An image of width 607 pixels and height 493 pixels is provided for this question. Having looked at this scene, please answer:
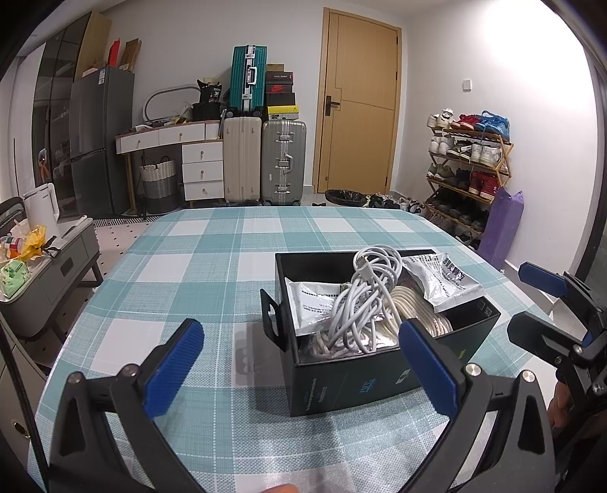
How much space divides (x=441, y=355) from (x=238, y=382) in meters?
0.153

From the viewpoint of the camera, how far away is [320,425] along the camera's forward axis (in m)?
0.135

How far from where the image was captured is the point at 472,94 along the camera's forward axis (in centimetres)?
112.2

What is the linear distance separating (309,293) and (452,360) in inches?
5.54

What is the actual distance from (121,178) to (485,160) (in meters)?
2.792

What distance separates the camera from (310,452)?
11.4 cm

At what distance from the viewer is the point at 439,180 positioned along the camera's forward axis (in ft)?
4.831

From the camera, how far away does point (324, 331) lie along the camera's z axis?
158 millimetres

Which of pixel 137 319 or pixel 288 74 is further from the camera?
pixel 288 74

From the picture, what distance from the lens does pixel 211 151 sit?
5.274 ft

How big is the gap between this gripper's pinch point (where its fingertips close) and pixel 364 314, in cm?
4.8

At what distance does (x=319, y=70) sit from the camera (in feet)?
5.834

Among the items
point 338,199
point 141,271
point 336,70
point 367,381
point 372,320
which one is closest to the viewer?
point 367,381

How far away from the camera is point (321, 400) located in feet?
0.426

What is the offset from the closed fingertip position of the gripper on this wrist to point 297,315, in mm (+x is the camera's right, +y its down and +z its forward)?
(-3, 13, 41)

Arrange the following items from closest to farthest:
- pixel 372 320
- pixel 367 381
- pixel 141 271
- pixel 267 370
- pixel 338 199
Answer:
pixel 367 381 < pixel 372 320 < pixel 267 370 < pixel 141 271 < pixel 338 199

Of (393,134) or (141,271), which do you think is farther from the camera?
(393,134)

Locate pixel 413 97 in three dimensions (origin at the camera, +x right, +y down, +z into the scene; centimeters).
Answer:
(118.8, -165.0, 186.5)

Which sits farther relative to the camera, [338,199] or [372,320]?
[338,199]

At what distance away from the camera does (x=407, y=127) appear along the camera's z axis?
6.897 ft

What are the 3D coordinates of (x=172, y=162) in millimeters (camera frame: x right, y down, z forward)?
(-1092, -760, 1642)

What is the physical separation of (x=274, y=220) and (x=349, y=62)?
91.98 inches

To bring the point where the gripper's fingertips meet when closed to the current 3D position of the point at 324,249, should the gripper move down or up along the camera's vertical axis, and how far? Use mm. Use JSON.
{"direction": "up", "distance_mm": 39}

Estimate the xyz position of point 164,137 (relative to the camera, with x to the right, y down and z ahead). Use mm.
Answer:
(-1082, -901, 1440)

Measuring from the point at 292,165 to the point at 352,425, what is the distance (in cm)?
181.7

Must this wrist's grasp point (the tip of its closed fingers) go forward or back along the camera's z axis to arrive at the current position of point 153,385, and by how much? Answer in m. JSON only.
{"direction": "back", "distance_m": 0.074}

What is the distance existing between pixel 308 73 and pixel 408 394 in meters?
2.467
